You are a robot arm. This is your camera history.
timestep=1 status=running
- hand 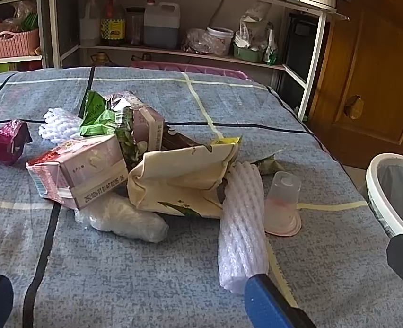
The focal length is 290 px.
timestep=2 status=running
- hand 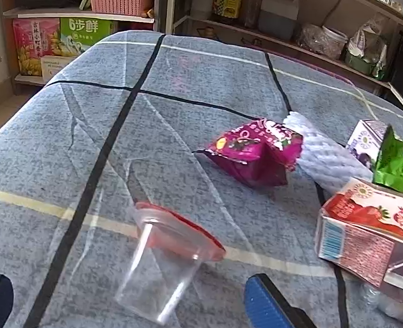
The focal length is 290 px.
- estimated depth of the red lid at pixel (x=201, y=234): 11.3 centimeters
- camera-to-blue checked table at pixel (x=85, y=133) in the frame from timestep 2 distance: 19.9 centimeters
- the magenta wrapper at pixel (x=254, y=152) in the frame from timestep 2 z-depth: 16.1 centimeters
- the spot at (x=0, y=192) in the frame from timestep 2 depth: 14.4 centimeters
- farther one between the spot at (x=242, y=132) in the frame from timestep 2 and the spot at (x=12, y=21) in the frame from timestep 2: the spot at (x=12, y=21) in the frame from timestep 2
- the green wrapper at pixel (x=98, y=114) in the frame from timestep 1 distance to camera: 23.7 centimeters
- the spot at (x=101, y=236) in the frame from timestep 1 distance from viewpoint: 19.9 centimeters
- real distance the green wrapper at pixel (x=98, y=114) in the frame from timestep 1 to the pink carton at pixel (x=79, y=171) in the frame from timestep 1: 7.8 centimeters
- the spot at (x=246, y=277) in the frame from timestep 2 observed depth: 14.6 centimeters
